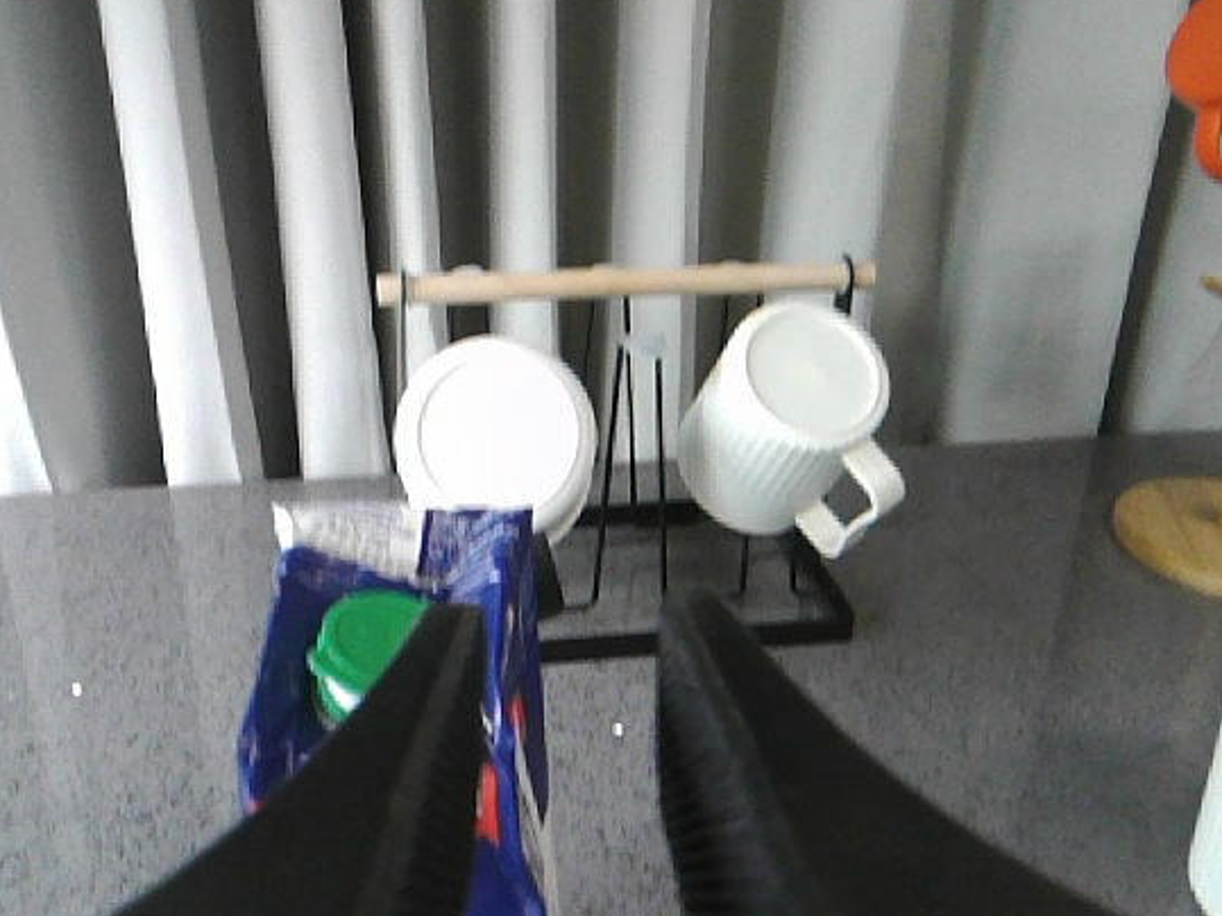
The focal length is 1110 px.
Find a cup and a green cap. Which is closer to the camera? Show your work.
Cup: at (783, 418), depth ≈ 49.3 cm
Green cap: at (370, 622), depth ≈ 24.6 cm
Compare the depths: 24.6 < 49.3
Closer to the camera: green cap
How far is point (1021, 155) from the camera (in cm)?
71.6
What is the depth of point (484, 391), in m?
0.478
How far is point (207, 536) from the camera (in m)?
0.657
